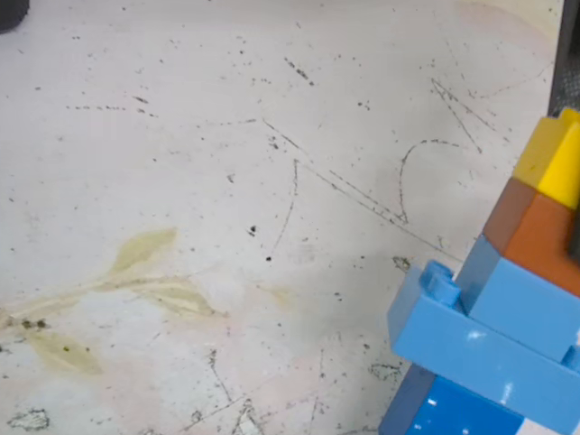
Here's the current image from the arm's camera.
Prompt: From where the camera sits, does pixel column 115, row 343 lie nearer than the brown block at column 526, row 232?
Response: No

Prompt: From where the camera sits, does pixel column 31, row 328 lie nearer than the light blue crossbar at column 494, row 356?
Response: No

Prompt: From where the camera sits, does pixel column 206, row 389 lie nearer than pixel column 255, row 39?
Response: Yes

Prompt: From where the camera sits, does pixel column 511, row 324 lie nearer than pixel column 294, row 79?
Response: Yes

